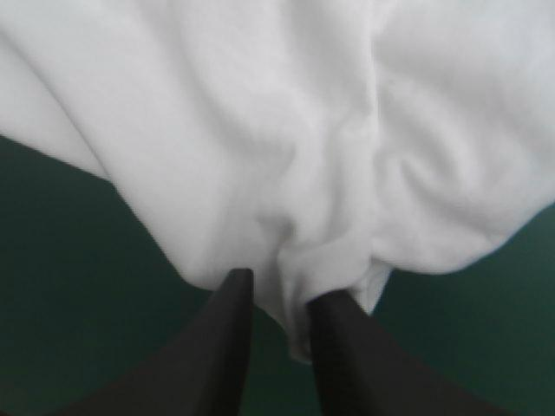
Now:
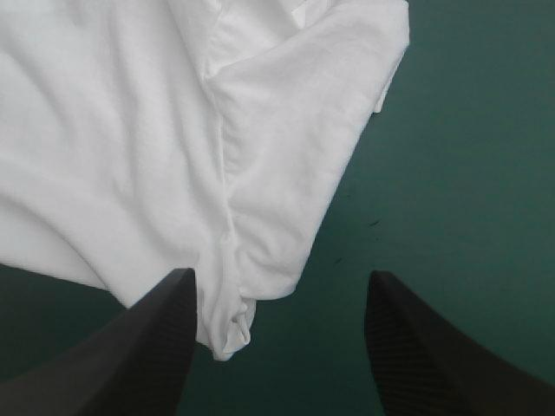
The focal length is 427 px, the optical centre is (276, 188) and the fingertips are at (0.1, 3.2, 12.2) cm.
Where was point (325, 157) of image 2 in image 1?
out of view
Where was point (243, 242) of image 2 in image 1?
[396, 141]
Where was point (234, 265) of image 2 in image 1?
[370, 188]
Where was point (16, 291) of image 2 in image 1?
out of view
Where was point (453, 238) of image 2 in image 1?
out of view
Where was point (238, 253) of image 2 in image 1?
[383, 163]
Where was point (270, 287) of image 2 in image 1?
[435, 249]
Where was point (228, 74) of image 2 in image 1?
out of view
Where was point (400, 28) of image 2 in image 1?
out of view
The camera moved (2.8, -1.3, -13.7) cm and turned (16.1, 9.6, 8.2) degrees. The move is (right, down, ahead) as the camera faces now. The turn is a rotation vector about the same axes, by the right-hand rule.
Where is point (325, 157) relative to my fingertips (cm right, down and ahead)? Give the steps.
Same point in image 1: out of view, so can't triangulate
Depth ~ 24.0 cm
Right of the camera = (x - centre x) * depth / focal length = (325 - 276) * 24.0 / 427 = 2.8 cm
Down from the camera = (y - centre y) * depth / focal length = (157 - 188) * 24.0 / 427 = -1.7 cm
From the fingertips = (right, down, depth) - fingertips = (2.8, -1.7, 24.0) - (0.1, 3.2, 12.2) = (2.7, -4.9, 11.8) cm
Would the fingertips close on that exact spot? no
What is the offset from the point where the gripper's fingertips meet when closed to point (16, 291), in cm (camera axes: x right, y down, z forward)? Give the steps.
Same point in image 1: out of view, so can't triangulate
Depth ~ 27.0 cm
Right of the camera ~ -16.2 cm
Down from the camera ~ 6.5 cm
From the fingertips = (right, down, depth) - fingertips = (-16.2, 6.5, 27.0) - (0.1, 3.2, 12.2) = (-16.3, 3.3, 14.8) cm
Would the fingertips close on that exact spot? no
